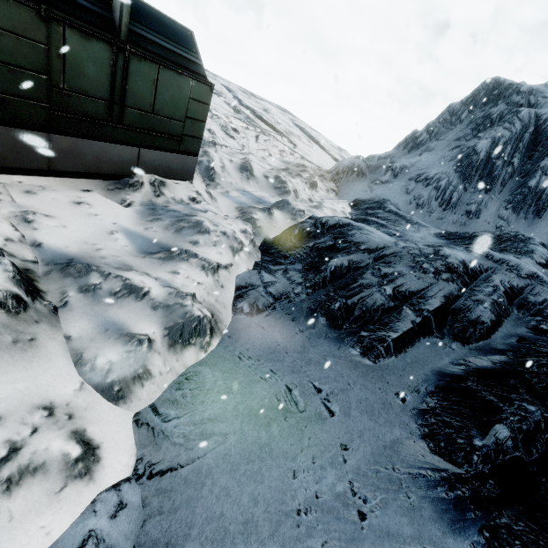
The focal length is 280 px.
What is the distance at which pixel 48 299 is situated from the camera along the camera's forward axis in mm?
3746

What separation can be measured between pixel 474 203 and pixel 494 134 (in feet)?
14.9

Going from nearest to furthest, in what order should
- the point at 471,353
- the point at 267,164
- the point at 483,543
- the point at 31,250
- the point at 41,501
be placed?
the point at 41,501 < the point at 483,543 < the point at 31,250 < the point at 471,353 < the point at 267,164

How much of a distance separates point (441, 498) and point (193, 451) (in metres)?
2.85

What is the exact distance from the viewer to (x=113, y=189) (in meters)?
6.49

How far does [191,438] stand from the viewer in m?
3.32

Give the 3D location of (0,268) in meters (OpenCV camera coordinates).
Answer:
(-3.11, -0.07, 3.19)

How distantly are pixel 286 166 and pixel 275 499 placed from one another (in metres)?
17.2

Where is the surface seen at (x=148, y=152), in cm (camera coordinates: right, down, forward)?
(-307, -296, 687)

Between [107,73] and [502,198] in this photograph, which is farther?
[502,198]

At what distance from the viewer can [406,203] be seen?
17663mm

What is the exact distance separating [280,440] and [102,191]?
6266 millimetres

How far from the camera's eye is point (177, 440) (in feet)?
10.7

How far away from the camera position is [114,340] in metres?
3.64

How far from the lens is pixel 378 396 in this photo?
4239 mm

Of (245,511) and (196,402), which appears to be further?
(196,402)

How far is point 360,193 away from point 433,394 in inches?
636

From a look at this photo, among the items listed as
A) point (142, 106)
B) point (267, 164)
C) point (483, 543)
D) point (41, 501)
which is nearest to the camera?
point (41, 501)

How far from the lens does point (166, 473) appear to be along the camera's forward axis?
3002 millimetres

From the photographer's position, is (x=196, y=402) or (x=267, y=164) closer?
(x=196, y=402)

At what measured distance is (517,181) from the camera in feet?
54.0

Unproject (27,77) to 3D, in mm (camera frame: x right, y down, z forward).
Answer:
(-4033, -3226, 4581)

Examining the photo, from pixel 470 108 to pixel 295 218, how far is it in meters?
19.7
